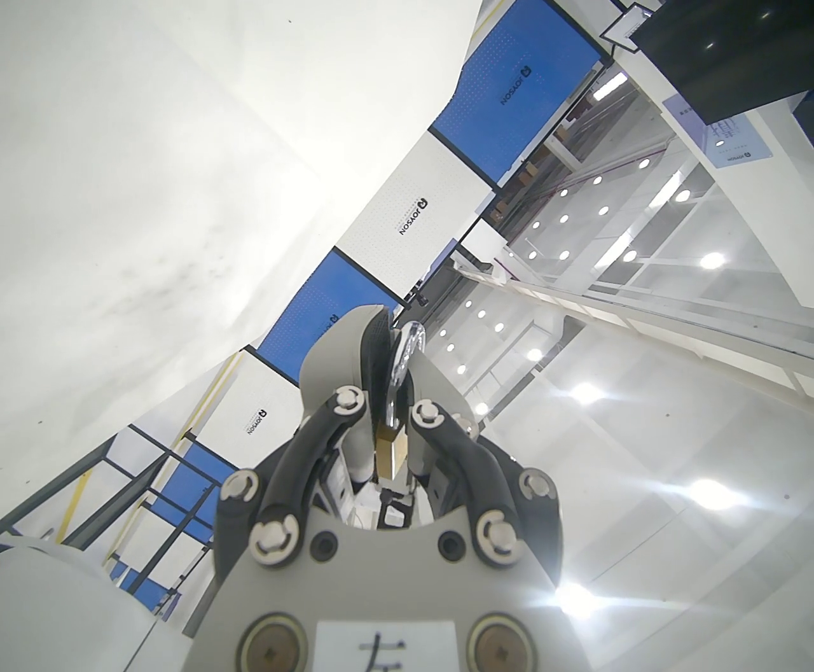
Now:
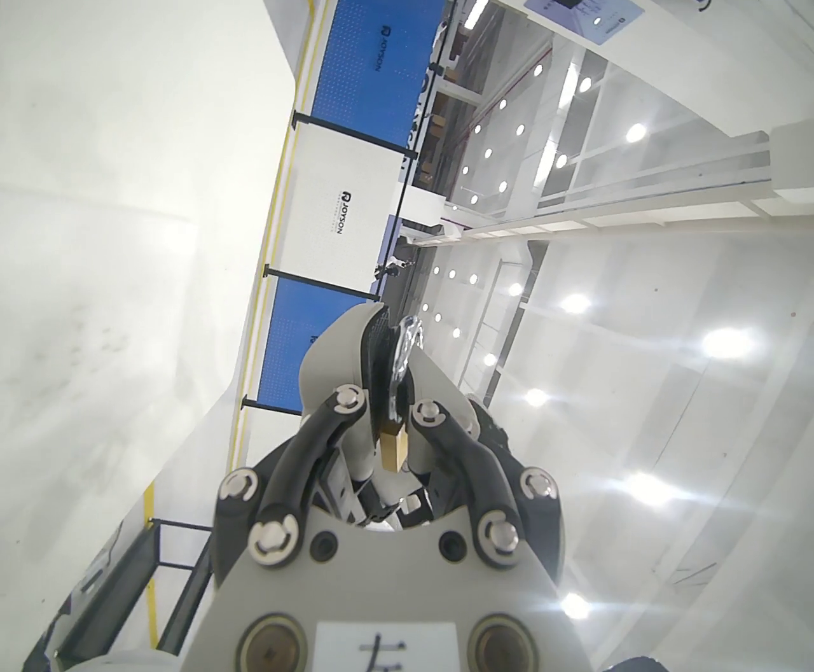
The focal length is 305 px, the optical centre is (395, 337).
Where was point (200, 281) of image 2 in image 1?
[300, 239]
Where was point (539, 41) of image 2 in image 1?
[657, 137]
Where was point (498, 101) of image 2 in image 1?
[594, 176]
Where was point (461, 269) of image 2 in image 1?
[491, 313]
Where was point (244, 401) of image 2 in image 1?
[247, 345]
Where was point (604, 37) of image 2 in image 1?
[724, 162]
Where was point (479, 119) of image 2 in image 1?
[569, 185]
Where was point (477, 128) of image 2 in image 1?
[563, 192]
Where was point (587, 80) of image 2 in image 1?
[686, 193]
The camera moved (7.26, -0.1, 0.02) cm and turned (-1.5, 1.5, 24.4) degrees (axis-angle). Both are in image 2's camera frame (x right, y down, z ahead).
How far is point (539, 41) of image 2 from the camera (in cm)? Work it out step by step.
In image 1: (657, 137)
Lens distortion: too large to triangulate
Depth: about 498.1 cm
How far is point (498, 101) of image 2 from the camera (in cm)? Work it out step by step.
In image 1: (594, 176)
Lens distortion: too large to triangulate
Depth: about 617.0 cm
